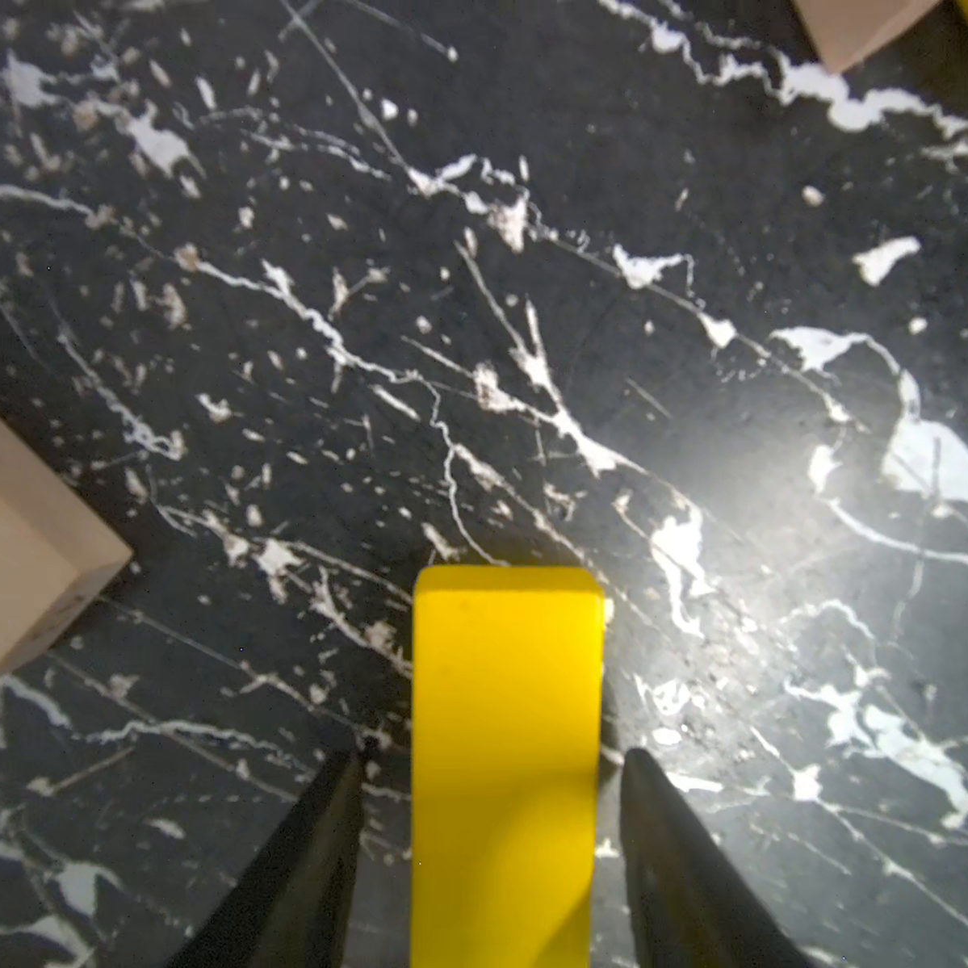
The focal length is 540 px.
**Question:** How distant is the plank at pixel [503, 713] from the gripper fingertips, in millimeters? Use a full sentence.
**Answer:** From the end effector fingertips to the plank at pixel [503, 713] it is 28 millimeters.

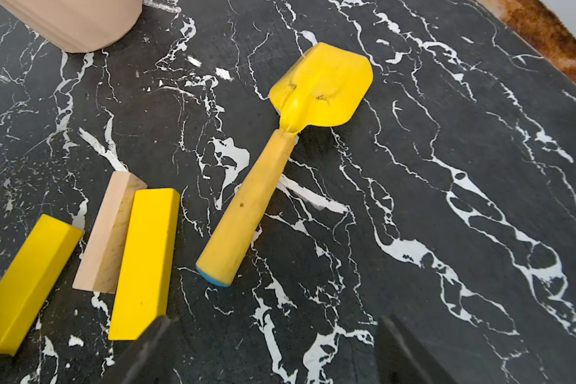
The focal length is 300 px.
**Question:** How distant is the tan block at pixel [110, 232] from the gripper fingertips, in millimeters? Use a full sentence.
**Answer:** From the end effector fingertips to the tan block at pixel [110, 232] it is 153 millimeters.

